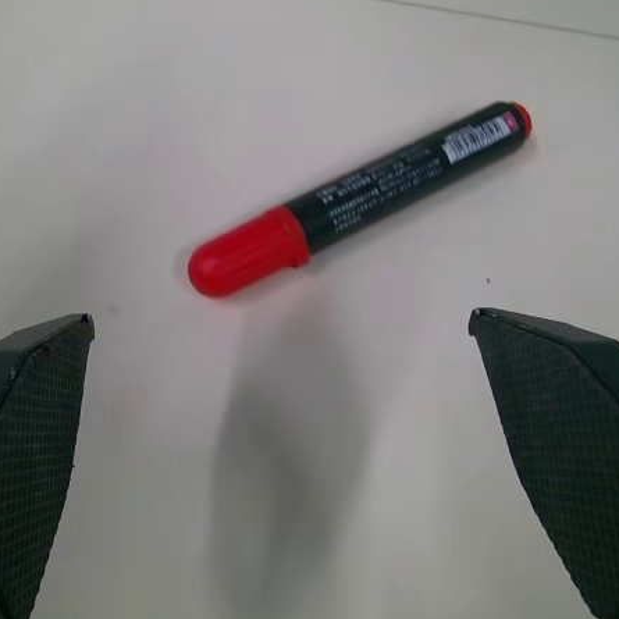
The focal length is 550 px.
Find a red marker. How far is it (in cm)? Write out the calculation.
Pixel: (281, 238)
Edges: (348, 174), (373, 223)
Apparent span = sqrt((373 - 348)^2 + (223 - 174)^2) = 55 px
True span ≈ 1.7 cm
Depth = focal length * true span / apparent span = 550 * 1.7 / 55 = 17.0 cm
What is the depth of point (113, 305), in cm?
16.3
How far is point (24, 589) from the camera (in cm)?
6.6
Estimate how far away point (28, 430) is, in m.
0.07
